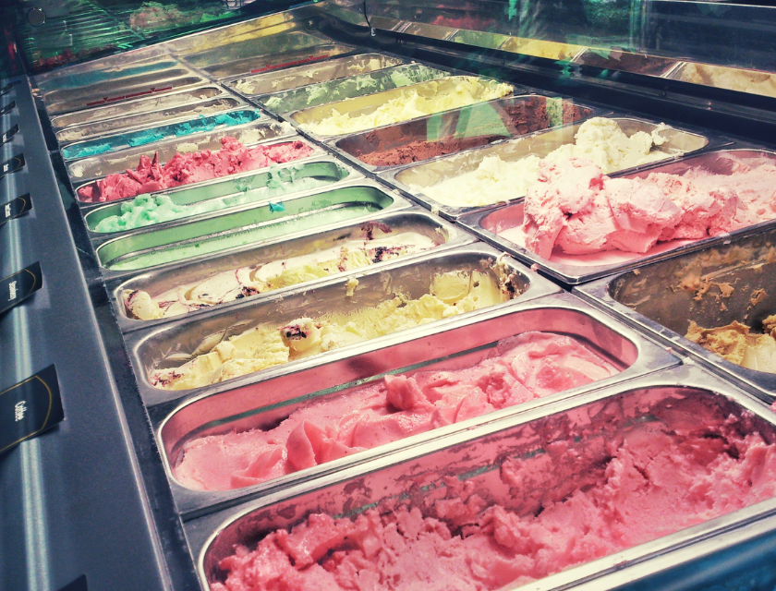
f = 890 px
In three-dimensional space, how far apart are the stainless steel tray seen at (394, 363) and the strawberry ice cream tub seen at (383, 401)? approx. 2.8 cm
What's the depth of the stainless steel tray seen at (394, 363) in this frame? approx. 56.4 cm
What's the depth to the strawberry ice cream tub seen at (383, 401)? approx. 54.7 cm
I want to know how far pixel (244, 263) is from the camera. approx. 72.3 cm
